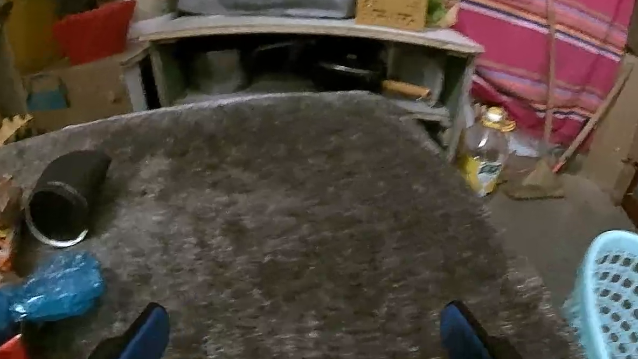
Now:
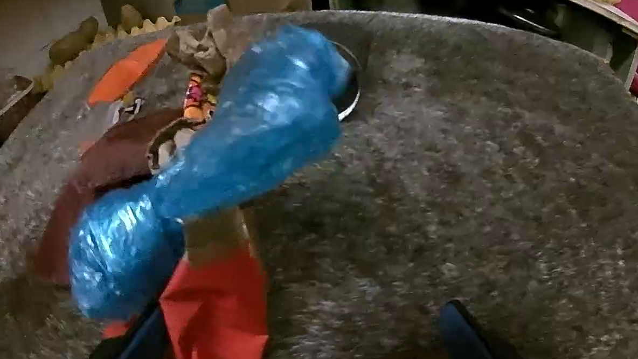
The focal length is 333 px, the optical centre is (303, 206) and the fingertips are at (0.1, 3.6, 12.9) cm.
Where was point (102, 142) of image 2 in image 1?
out of view
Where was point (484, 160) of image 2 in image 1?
[176, 259]
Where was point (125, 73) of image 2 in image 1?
out of view
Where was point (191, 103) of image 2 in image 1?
out of view
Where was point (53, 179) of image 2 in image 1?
out of view
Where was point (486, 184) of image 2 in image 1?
[169, 281]
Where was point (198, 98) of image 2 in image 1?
out of view
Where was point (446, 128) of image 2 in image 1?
[157, 231]
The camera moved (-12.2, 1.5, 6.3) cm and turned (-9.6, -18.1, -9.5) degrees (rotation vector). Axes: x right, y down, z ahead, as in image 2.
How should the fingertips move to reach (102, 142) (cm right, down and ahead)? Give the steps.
Same point in image 1: out of view, so can't triangulate
Depth by eye ≈ 17.7 cm
Right of the camera ≈ -12.5 cm
Down from the camera ≈ -4.0 cm
From the fingertips = (right, down, depth) - fingertips = (-12.5, -4.0, 17.7) - (0.1, 3.6, 12.9) = (-12.6, -7.6, 4.8) cm
If I closed now, would that point be between the fingertips? no
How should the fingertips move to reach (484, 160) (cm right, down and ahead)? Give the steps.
Same point in image 1: (176, 259)
Lens distortion: too large to triangulate
Depth by eye ≈ 17.1 cm
Right of the camera ≈ 10.5 cm
Down from the camera ≈ -2.7 cm
From the fingertips = (right, down, depth) - fingertips = (10.5, -2.7, 17.1) - (0.1, 3.6, 12.9) = (10.4, -6.3, 4.2) cm
If I closed now, would that point be between the fingertips? no
